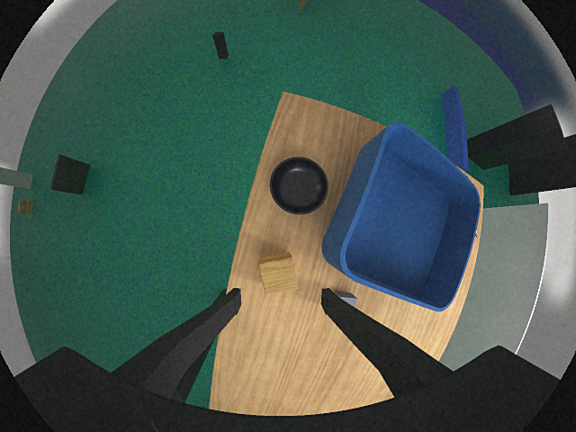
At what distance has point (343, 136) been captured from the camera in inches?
11.77

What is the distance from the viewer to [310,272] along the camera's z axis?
0.943 feet

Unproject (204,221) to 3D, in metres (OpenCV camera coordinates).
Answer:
(-0.483, 0.034, 1.080)

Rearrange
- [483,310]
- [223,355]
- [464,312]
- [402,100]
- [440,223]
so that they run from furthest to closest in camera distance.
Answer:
1. [402,100]
2. [464,312]
3. [483,310]
4. [440,223]
5. [223,355]

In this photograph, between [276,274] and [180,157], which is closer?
[276,274]

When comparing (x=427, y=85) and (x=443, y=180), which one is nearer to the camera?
(x=443, y=180)

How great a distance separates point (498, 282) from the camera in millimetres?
344

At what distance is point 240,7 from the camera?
1.149m

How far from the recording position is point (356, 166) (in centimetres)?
28.2

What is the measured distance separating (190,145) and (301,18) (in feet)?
5.227

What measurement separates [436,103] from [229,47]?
1880 millimetres

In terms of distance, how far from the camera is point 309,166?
0.280 meters

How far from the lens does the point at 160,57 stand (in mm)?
1077

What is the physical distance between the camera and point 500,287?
32.6cm

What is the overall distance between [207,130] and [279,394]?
4.272ft

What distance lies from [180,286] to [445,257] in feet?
4.215

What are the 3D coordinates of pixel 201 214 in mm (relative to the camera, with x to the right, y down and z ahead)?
(-507, -8, 1079)

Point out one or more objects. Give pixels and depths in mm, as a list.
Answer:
- bowl (299, 185): 286 mm
- bin (404, 220): 300 mm
- block (278, 274): 241 mm
